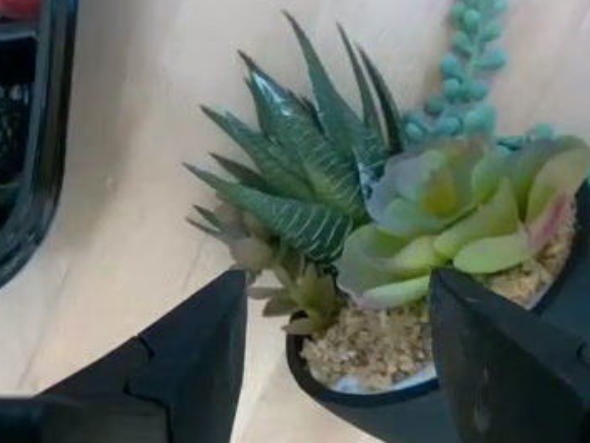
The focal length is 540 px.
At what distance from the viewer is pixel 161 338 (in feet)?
0.24

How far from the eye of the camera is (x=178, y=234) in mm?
215

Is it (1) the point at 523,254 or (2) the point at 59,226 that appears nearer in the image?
(1) the point at 523,254

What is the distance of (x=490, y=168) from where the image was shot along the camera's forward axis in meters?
0.14

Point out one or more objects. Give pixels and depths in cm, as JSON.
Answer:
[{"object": "plant", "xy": [405, 236], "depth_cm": 14.2}]

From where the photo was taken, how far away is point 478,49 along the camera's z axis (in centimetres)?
20.5

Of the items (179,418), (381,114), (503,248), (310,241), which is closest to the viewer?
(179,418)

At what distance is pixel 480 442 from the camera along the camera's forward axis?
7.8cm

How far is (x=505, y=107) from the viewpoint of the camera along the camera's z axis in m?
0.21

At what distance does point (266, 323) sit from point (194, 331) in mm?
141

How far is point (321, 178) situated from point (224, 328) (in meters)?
0.10

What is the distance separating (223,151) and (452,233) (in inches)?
4.16

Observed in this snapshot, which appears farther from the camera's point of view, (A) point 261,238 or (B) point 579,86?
(B) point 579,86

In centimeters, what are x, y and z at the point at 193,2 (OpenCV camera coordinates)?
(-3.9, -8.5, 20.4)

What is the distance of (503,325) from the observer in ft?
0.26

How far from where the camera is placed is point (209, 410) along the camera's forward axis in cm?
7.7

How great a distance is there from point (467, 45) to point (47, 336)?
0.664 feet

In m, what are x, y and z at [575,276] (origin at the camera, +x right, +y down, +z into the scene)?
(0.072, 0.014, 0.142)
